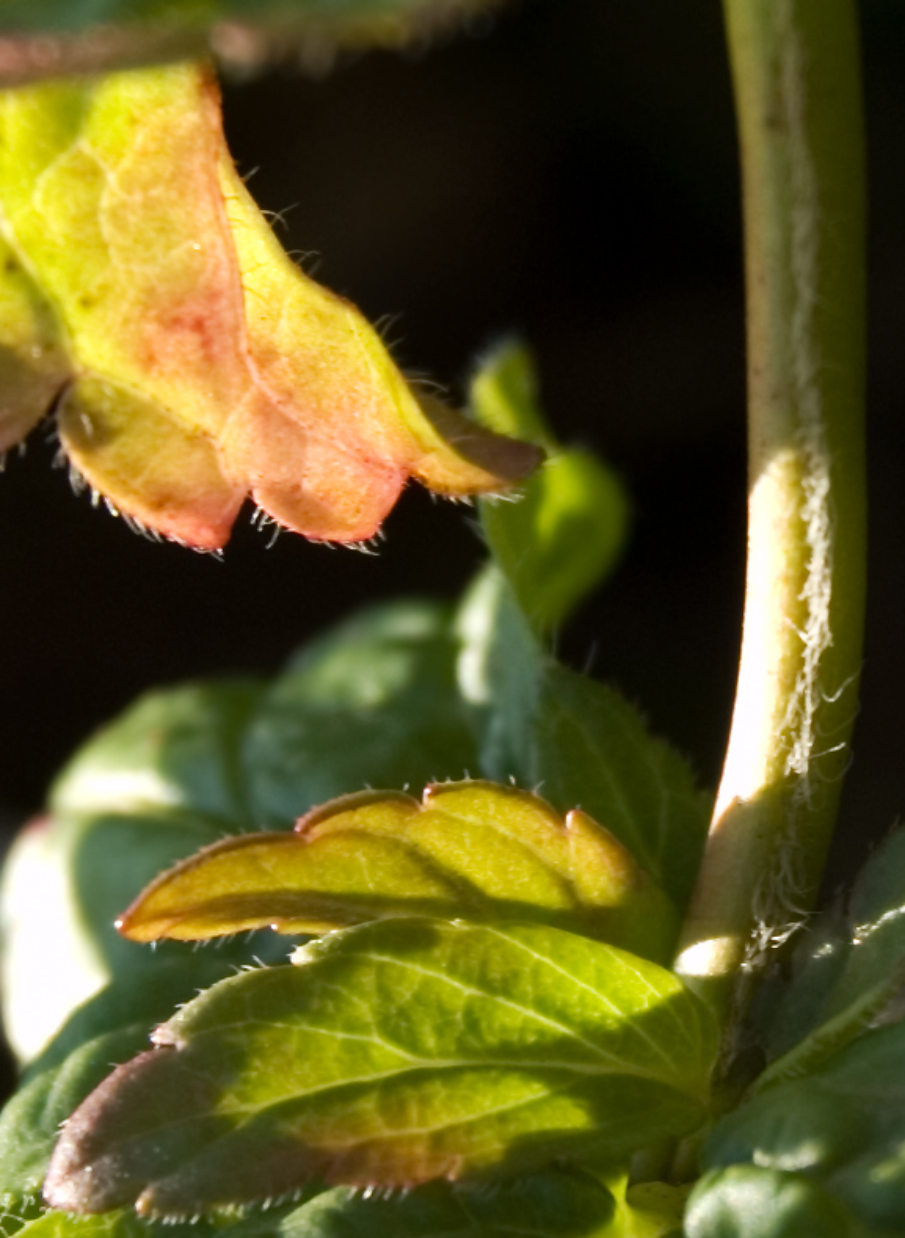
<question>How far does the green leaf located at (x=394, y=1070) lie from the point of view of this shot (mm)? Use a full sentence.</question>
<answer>Measured from the camera, the green leaf located at (x=394, y=1070) is 58 mm away.</answer>
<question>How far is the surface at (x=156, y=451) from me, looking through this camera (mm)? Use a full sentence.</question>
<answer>The camera sees the surface at (x=156, y=451) at a depth of 57 mm.</answer>
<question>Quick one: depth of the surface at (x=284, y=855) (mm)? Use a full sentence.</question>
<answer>Measured from the camera, the surface at (x=284, y=855) is 59 mm away.</answer>
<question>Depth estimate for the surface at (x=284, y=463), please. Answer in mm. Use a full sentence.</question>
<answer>As far as I can tell, the surface at (x=284, y=463) is 57 mm from the camera.</answer>
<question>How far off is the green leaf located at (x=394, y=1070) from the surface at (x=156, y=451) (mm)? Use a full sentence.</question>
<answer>The vector from the surface at (x=156, y=451) to the green leaf located at (x=394, y=1070) has a length of 16 mm.</answer>
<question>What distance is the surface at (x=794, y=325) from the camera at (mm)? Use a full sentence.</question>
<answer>Relative to the camera, the surface at (x=794, y=325) sits at a depth of 57 mm.</answer>
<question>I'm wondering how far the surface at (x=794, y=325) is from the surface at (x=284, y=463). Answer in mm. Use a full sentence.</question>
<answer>The Euclidean distance from the surface at (x=284, y=463) to the surface at (x=794, y=325) measures 13 mm.</answer>
